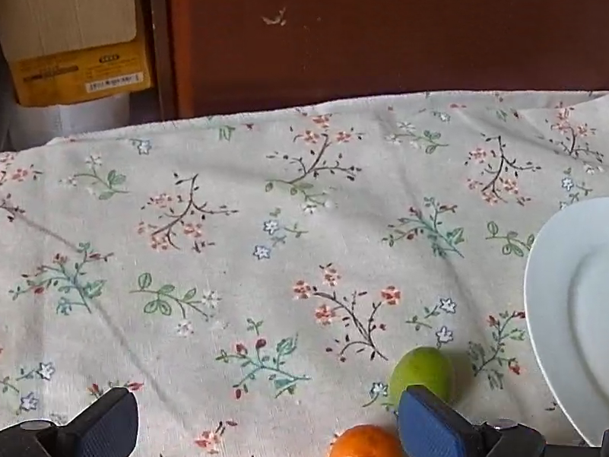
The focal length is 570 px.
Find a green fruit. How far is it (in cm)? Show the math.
Pixel: (426, 368)
Endpoints: (389, 378), (452, 372)
Size in the image = √((452 − 389)² + (378 − 372)²) = 63 px
True size ≈ 2.8 cm
Depth = focal length × true size / size in the image = 570 × 2.8 / 63 = 25.3 cm
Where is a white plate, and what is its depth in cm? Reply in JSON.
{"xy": [608, 265], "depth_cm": 30.2}
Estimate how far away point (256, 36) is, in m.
0.335
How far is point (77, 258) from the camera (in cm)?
29.4
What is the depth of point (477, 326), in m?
0.279
